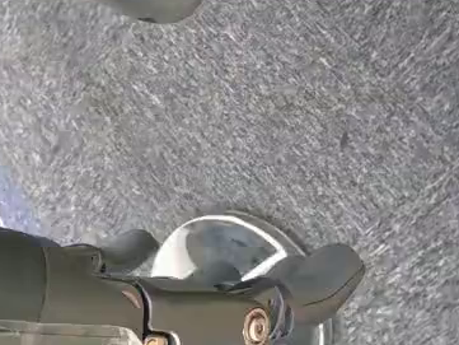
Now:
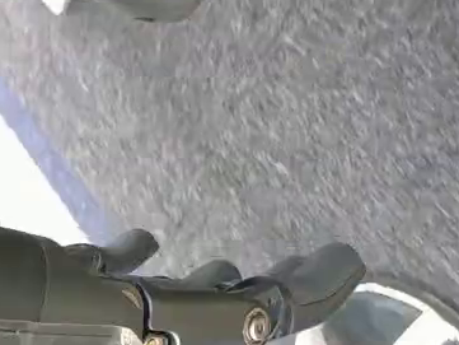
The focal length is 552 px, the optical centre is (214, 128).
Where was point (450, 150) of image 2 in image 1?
[307, 93]
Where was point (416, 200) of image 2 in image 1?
[273, 139]
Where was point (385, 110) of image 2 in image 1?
[255, 49]
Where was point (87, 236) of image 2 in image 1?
out of view
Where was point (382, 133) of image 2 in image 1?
[249, 71]
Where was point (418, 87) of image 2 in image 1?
[286, 30]
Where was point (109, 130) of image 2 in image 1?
out of view
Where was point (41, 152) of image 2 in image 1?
out of view
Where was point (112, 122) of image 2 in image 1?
out of view
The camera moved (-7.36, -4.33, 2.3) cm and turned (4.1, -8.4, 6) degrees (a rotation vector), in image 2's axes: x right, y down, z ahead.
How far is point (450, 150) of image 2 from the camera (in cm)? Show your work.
Same point in image 1: (307, 93)
Lens distortion: small
Corrected for the turn = (307, 93) rotated by (-4.1, 8.4, -6) degrees = (390, 118)
Disparity in x = 390 - 450 = -60 px
Pixels from centre = 390 - 214 = 176 px
Depth = (focal length * move right - pixels from centre * move ahead) / disparity = (552 * (-7.36) - 176 * 2.3) / (-60) = (-4062.72 - 404.8) / (-60) = -4467.52 / (-60) = 74.5 cm
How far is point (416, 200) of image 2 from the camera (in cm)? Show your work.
Same point in image 1: (273, 139)
Lens distortion: small
Corrected for the turn = (273, 139) rotated by (-4.1, 8.4, -6) degrees = (360, 169)
Disparity in x = 360 - 416 = -56 px
Pixels from centre = 360 - 214 = 146 px
Depth = (focal length * move right - pixels from centre * move ahead) / disparity = (552 * (-7.36) - 146 * 2.3) / (-56) = (-4062.72 - 335.8) / (-56) = -4398.52 / (-56) = 78.5 cm
